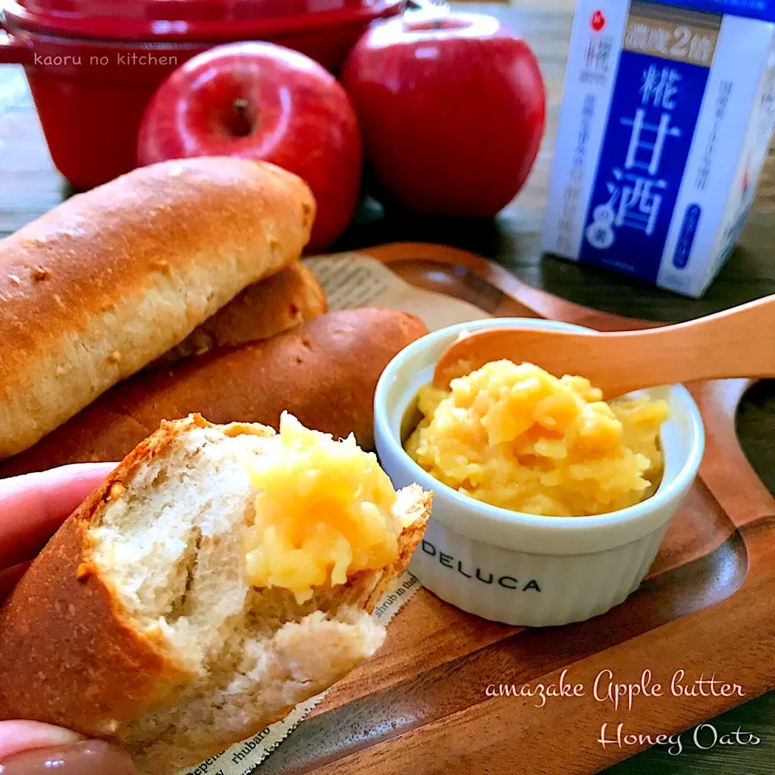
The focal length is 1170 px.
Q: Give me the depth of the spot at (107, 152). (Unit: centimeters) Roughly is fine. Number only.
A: 48
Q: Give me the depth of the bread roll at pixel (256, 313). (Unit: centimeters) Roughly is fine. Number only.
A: 37
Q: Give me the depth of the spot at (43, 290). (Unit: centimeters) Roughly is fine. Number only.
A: 33
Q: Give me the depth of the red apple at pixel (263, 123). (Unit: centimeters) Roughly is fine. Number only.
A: 43
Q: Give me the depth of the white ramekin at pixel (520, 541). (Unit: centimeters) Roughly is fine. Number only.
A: 31
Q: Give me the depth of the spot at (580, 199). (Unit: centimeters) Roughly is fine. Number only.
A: 44
